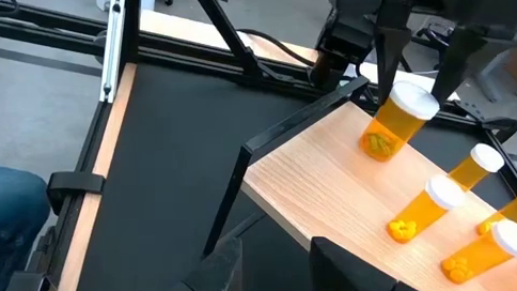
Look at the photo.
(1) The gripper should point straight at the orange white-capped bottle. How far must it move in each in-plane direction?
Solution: right: 12.6 centimeters; up: 0.7 centimeters
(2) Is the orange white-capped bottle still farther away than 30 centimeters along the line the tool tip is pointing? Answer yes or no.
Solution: no
